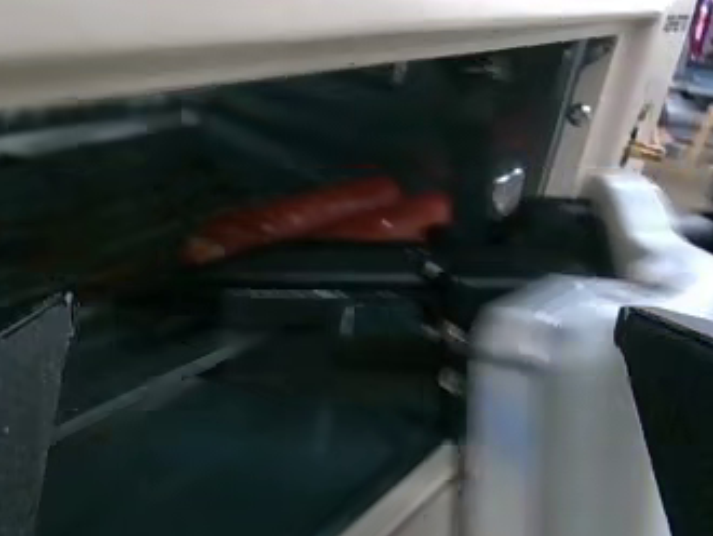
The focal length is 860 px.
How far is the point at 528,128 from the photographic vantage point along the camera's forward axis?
0.940 feet

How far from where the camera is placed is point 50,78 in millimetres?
94

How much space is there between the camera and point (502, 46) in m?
0.187

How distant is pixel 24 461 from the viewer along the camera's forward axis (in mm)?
81

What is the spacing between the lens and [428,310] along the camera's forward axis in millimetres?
181

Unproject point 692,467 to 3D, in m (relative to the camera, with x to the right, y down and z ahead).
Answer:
(0.034, 0.020, 0.089)

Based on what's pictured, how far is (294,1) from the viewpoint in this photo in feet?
0.409

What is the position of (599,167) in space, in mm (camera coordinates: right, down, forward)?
(81, -34, 295)

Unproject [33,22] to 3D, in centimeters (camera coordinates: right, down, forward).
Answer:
(-3.4, -2.6, 8.8)

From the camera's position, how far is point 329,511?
261 millimetres

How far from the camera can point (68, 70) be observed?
0.096 metres

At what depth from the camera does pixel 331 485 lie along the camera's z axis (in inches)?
10.67
